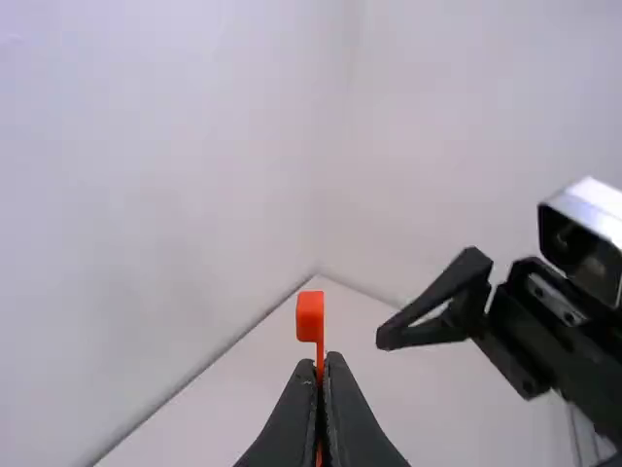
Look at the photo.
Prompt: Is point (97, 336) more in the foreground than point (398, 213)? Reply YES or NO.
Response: YES

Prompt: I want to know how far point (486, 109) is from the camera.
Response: Point (486, 109) sits about 79.7 centimetres away.

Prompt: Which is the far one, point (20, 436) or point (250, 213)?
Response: Point (250, 213), by depth.

